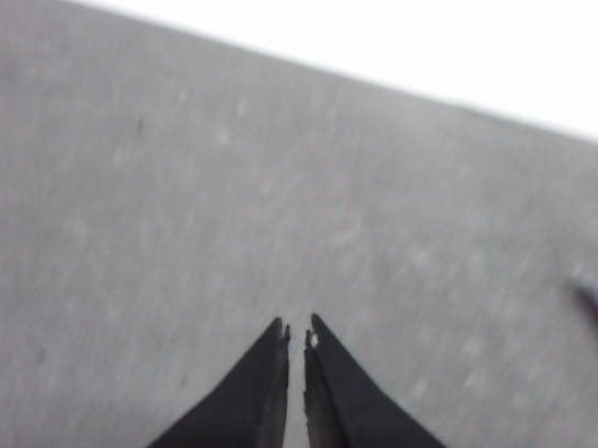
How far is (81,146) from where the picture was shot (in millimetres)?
407

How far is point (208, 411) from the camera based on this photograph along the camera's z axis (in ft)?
0.272

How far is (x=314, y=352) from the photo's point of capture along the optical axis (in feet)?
0.350

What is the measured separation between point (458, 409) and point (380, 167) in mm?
288

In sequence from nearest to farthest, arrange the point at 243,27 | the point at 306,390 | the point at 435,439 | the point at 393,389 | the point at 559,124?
the point at 435,439, the point at 306,390, the point at 393,389, the point at 243,27, the point at 559,124

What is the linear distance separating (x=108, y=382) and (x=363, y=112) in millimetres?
484

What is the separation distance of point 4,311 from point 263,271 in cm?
15.9

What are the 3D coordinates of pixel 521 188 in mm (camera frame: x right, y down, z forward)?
(268, -44, 602)

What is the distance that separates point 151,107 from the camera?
19.46 inches

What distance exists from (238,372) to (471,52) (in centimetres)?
74.0

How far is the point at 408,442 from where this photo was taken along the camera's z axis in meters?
0.076

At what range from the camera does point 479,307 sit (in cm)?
39.7

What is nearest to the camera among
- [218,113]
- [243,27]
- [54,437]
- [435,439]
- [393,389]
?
[435,439]

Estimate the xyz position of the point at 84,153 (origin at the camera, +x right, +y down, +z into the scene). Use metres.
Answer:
(-0.174, -0.058, 0.402)

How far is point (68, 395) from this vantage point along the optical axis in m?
0.247

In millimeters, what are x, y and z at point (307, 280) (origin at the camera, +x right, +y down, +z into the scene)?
(6, 42, 363)

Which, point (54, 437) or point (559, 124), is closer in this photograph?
point (54, 437)

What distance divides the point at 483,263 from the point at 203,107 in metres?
0.322

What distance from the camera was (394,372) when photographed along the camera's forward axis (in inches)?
12.60

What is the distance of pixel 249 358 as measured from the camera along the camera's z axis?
10.3 centimetres

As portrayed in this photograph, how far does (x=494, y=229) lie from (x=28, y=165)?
0.424 m

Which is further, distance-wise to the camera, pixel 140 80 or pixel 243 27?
pixel 243 27

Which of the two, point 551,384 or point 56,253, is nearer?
point 56,253
